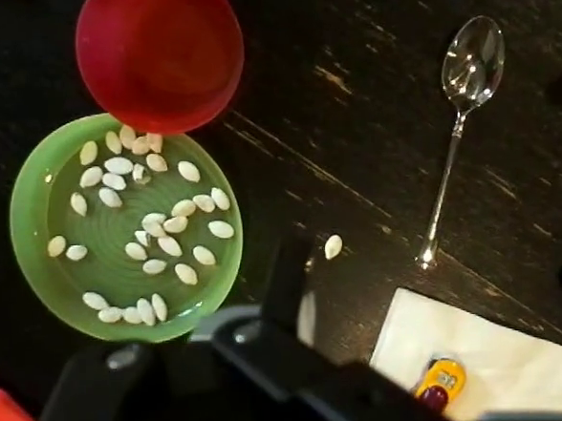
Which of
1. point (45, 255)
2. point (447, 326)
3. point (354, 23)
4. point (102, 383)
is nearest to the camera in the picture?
point (102, 383)

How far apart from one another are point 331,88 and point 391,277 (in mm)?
156

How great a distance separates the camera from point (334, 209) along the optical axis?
21.55 inches

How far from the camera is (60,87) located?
574mm

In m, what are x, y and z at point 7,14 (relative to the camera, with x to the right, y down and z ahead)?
(-0.210, -0.153, 0.572)

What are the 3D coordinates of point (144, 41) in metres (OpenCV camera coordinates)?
(-0.102, -0.129, 0.546)

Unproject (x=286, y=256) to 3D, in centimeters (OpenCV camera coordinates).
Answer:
(0.1, 1.0, 14.8)

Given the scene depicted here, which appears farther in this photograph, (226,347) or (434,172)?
(434,172)

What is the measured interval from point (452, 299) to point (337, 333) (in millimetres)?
97

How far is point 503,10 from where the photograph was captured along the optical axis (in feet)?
1.593

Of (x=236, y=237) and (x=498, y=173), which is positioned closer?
(x=498, y=173)

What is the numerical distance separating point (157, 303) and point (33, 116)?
0.178m

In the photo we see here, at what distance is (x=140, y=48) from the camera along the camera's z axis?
0.547 metres

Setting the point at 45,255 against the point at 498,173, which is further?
the point at 45,255

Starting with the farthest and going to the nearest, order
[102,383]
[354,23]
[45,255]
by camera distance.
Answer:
[45,255]
[354,23]
[102,383]

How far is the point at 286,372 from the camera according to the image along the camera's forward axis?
0.106 meters

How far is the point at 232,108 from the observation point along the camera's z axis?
54.7 cm

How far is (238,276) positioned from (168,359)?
46.0 centimetres

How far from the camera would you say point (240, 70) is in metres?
0.502

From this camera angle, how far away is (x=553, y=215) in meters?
0.510

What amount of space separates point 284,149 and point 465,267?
169 mm

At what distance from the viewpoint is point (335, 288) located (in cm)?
56.2
